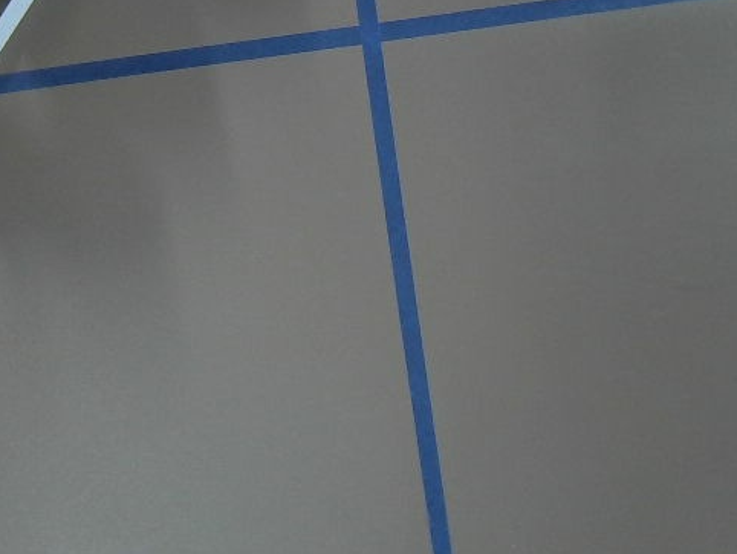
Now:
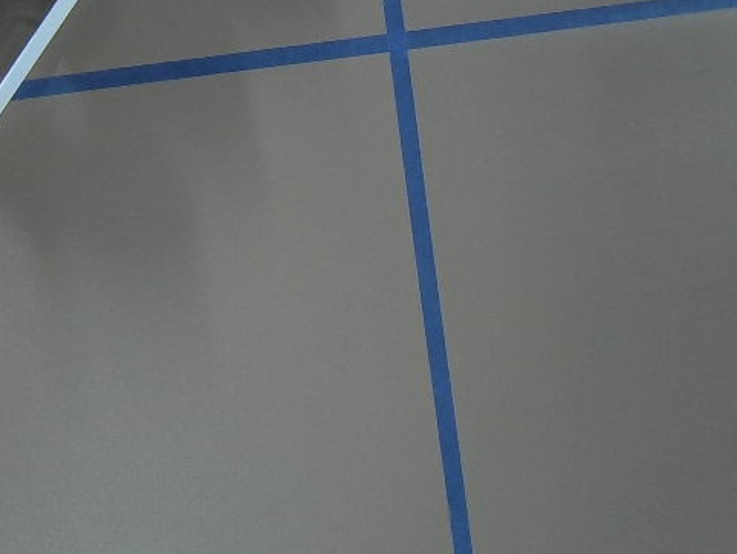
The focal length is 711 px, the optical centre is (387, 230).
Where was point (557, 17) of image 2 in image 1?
[537, 7]
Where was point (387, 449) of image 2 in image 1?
[363, 453]
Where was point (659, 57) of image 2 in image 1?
[644, 48]
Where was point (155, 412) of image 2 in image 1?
[125, 416]
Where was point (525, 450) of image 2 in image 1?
[503, 454]
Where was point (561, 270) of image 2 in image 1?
[541, 269]
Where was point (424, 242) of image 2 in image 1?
[399, 242]
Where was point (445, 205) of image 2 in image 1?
[421, 204]
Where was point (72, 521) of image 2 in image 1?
[43, 526]
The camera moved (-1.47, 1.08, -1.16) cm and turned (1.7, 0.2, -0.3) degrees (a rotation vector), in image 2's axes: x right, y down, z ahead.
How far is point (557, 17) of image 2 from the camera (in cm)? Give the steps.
Same point in image 1: (537, 7)
Lens distortion: small
With the camera's turn undone = (537, 7) rotated by (-1.7, -0.2, 0.3) degrees = (534, 31)
Parallax in x = 534 - 557 = -23 px
Pixels from centre = 534 - 387 = 147 px
Depth = (focal length * move right - pixels from centre * move ahead) / parallax = (711 * (-1.47) - 147 * (-1.16)) / (-23) = (-1045.17 - (-170.52)) / (-23) = -874.65 / (-23) = 38.0 cm
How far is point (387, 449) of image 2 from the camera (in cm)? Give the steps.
Same point in image 1: (363, 453)
Lens distortion: small
With the camera's turn undone = (363, 453) rotated by (-1.7, -0.2, 0.3) degrees = (359, 476)
Parallax in x = 359 - 387 = -28 px
Pixels from centre = 359 - 387 = -28 px
Depth = (focal length * move right - pixels from centre * move ahead) / parallax = (711 * (-1.47) - (-28) * (-1.16)) / (-28) = (-1045.17 - 32.48) / (-28) = -1077.65 / (-28) = 38.5 cm
